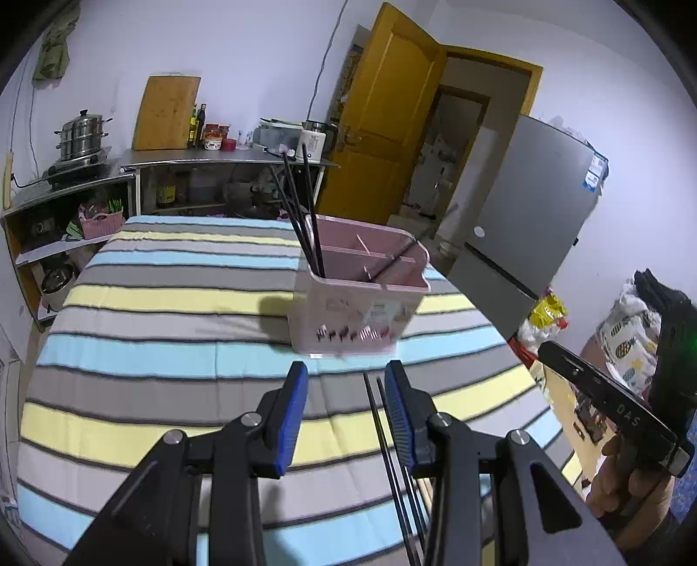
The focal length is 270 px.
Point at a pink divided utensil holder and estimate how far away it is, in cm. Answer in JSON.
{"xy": [337, 315], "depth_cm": 29.4}
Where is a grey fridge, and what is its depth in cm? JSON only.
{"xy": [543, 195], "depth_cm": 89.3}
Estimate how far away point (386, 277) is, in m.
0.33
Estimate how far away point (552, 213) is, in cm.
88.6
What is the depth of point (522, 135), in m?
0.87
